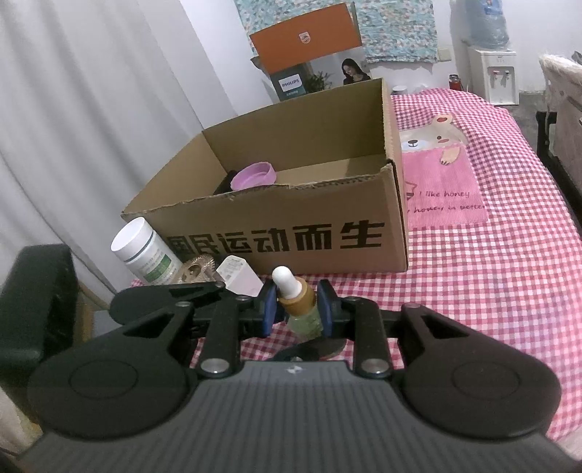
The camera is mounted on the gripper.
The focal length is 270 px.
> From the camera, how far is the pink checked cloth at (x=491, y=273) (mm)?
Close to 196mm.
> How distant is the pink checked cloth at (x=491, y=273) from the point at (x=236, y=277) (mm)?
Somewhere around 235mm.
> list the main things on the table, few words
cardboard box, white-capped container, small bottle, pink cloth with animal face
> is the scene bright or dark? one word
Bright
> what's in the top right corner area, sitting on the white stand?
large clear bluish water bottle
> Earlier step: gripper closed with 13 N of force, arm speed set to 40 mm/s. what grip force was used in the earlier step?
The gripper closed with 13 N of force.
